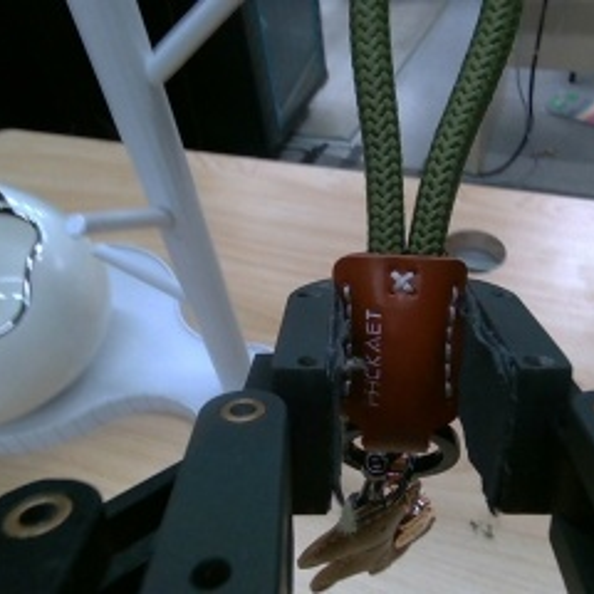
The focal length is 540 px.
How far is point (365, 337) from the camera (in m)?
0.096
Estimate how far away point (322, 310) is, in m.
0.090
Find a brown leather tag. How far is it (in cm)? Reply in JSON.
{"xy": [402, 290], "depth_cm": 9.4}
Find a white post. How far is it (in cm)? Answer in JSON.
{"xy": [110, 25], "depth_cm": 16.3}
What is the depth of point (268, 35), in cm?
161.4
